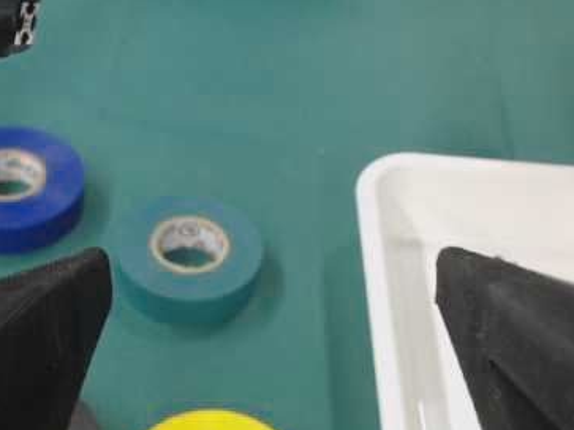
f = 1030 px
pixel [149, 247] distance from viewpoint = 0.48 m
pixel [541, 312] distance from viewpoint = 0.12 m
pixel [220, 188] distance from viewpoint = 0.55 m
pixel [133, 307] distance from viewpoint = 0.48 m
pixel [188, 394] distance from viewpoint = 0.45 m
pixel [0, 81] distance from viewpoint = 0.58 m
